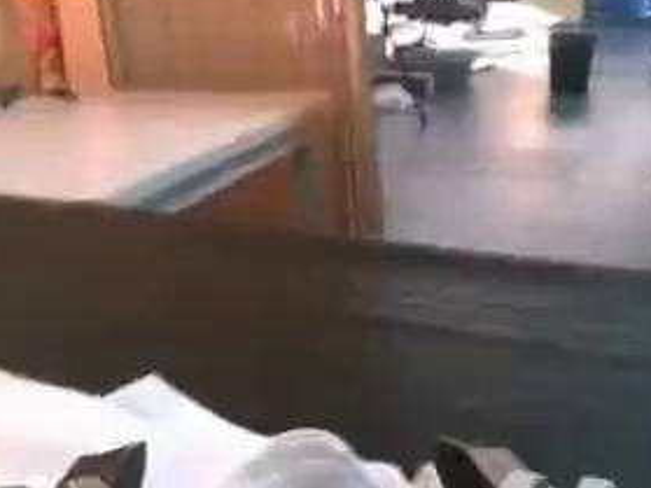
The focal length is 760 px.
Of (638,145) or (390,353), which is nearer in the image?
(390,353)

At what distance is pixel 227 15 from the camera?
4.853 ft

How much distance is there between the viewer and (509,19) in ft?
20.192

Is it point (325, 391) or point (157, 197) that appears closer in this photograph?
point (325, 391)

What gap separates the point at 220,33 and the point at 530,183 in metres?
2.285

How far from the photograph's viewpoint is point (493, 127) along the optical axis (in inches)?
179.03

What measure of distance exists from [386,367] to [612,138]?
391.0 cm

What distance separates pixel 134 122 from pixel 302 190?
0.310 m

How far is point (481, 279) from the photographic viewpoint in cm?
55.9

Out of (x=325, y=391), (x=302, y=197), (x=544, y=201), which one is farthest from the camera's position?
(x=544, y=201)

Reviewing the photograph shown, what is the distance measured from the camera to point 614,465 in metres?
0.354

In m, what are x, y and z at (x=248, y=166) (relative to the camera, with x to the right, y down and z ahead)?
(-0.109, -0.106, 1.057)

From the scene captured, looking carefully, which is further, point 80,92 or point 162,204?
point 80,92

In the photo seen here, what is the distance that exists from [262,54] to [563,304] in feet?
3.568

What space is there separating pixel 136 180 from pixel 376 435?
0.610m

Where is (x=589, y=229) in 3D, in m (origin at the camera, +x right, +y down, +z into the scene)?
(0.961, -0.048, 2.899)

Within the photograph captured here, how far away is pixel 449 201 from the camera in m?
3.353

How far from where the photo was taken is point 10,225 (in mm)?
800

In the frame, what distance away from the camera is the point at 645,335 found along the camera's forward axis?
0.462m

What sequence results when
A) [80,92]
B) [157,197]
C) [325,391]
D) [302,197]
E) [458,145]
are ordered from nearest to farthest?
[325,391] → [157,197] → [302,197] → [80,92] → [458,145]

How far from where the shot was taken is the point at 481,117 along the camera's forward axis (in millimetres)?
4769

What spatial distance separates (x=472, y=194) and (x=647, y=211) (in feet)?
2.351

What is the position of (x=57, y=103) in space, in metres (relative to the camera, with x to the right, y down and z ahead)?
(-0.557, -0.289, 1.541)
